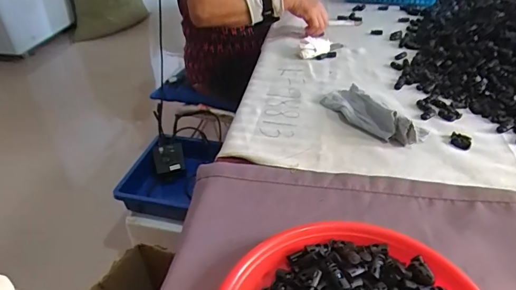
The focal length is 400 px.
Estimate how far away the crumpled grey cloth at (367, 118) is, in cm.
64.0
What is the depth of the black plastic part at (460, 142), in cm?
58.9
